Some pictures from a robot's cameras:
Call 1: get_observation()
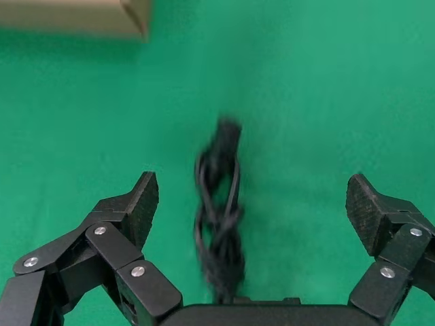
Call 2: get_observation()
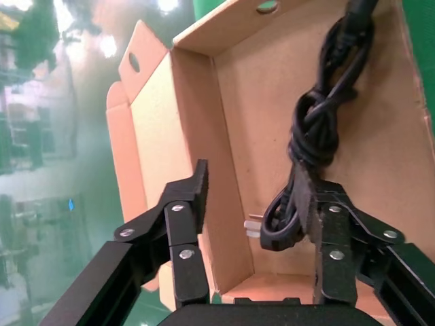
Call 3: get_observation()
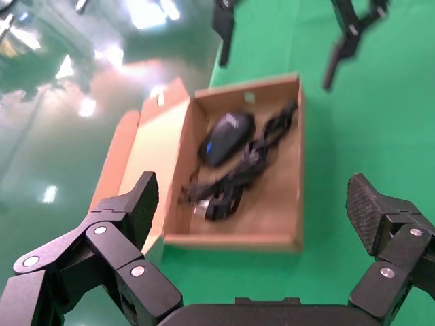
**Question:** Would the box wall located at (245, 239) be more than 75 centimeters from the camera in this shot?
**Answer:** nope

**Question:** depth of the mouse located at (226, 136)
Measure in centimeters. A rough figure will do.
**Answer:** 44

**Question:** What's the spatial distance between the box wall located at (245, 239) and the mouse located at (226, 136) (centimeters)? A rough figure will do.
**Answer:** 16

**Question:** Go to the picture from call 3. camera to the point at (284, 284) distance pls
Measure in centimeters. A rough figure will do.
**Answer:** 35

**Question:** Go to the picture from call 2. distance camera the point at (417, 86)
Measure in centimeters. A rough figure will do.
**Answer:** 19

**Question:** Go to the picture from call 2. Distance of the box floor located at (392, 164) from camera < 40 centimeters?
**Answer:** yep

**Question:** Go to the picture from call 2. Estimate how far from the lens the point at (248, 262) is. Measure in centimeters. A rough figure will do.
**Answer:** 29

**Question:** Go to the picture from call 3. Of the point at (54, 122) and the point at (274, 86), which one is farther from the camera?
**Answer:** point at (54, 122)

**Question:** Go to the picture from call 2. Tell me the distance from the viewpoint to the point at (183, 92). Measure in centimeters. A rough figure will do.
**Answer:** 28

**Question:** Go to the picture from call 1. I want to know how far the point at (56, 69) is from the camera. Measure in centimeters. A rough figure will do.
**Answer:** 28

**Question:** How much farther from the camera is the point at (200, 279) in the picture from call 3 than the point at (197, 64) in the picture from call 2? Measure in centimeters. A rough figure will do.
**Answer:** 11

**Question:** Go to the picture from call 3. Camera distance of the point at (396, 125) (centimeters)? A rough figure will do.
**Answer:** 37

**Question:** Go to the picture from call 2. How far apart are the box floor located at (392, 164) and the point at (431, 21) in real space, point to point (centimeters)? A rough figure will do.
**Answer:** 9

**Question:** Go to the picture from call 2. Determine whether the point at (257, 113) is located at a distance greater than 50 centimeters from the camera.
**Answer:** nope

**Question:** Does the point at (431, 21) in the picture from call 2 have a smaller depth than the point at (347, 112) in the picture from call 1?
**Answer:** yep

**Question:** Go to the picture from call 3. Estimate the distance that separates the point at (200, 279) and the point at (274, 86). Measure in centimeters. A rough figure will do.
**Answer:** 29

